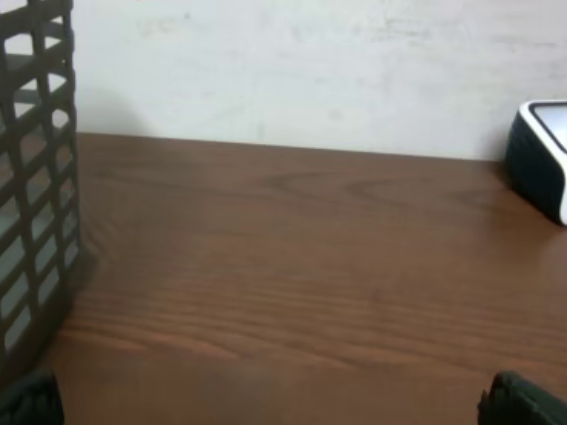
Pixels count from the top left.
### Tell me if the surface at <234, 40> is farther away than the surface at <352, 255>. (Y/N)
Y

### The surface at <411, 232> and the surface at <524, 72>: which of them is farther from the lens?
the surface at <524, 72>

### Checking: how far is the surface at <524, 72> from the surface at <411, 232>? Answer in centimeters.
approximately 25.4 cm

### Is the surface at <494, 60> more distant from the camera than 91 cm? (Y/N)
N

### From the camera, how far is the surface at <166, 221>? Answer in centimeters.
approximately 45.8 cm

